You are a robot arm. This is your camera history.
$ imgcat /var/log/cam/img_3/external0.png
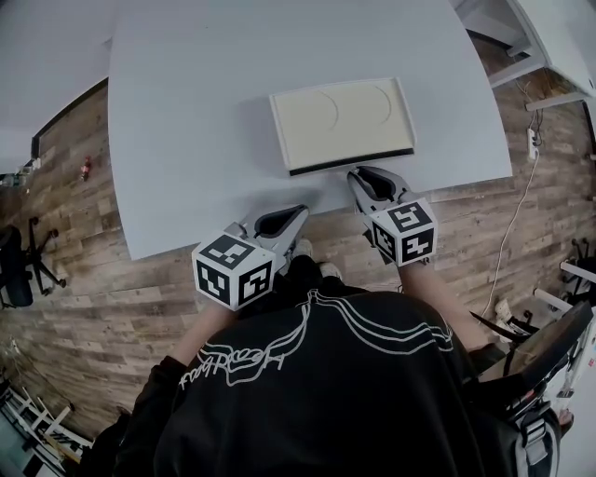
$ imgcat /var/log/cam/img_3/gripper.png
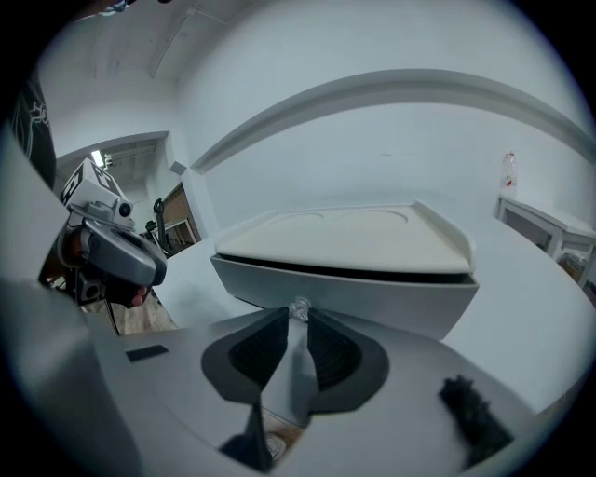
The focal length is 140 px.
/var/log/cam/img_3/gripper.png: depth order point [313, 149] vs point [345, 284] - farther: point [313, 149]
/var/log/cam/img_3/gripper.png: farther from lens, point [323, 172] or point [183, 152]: point [183, 152]
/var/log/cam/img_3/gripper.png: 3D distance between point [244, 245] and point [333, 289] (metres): 0.093
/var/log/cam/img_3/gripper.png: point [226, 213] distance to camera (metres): 1.759
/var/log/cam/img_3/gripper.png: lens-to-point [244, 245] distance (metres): 0.135
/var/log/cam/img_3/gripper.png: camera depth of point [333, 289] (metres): 0.098
